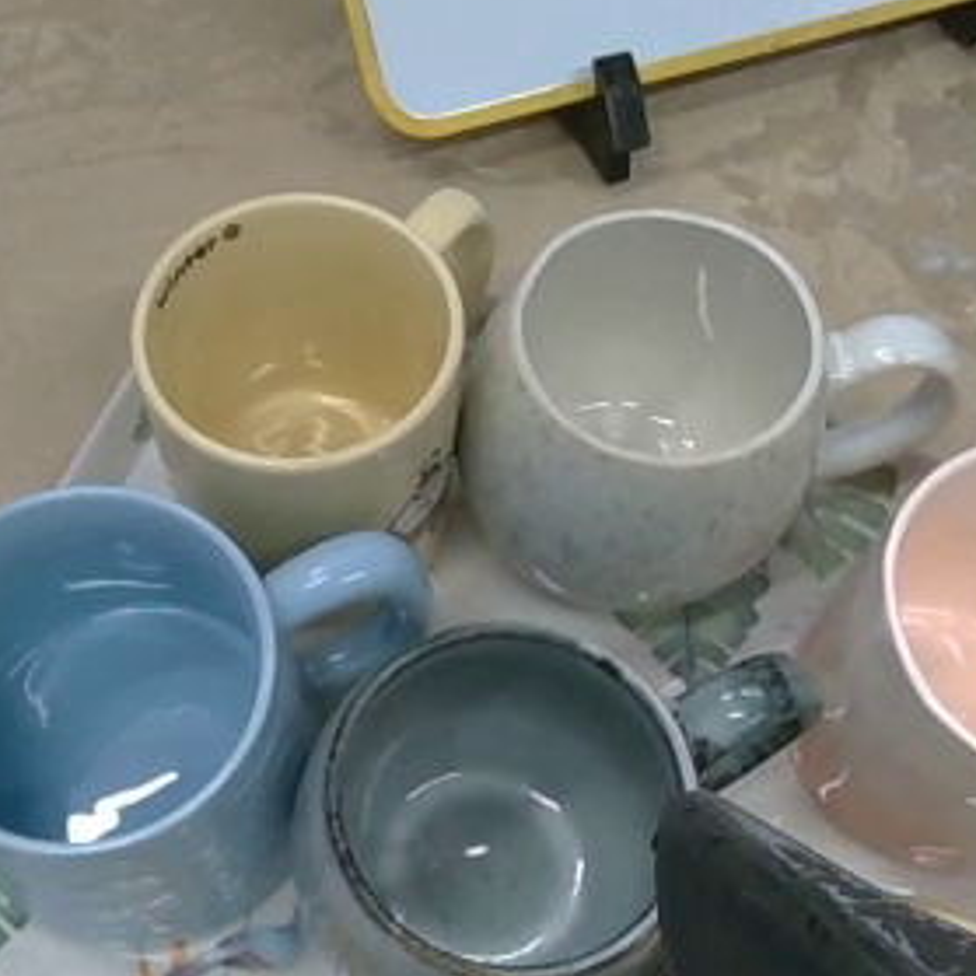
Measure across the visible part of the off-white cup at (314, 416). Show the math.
Actual size: about 8.8 cm
Edge pixels: (314, 197), (314, 540)
Size in pixels = 540 - 197 = 343 px
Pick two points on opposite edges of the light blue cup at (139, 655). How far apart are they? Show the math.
Actual size: about 9.3 cm
Edge pixels: (11, 884), (212, 528)
Size in pixels = sqrt((212 - 11)^2 + (884 - 528)^2) = 409 px
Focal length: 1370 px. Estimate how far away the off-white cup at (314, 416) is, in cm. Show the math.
Distance from the camera = focal length * actual size / size in pixels = 1370 * 8.8 / 343 = 35.1 cm
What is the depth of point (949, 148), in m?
0.467
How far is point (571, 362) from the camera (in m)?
0.370
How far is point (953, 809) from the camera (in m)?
0.315
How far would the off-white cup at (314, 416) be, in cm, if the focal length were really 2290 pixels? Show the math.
Distance from the camera = focal length * actual size / size in pixels = 2290 * 8.8 / 343 = 58.8 cm
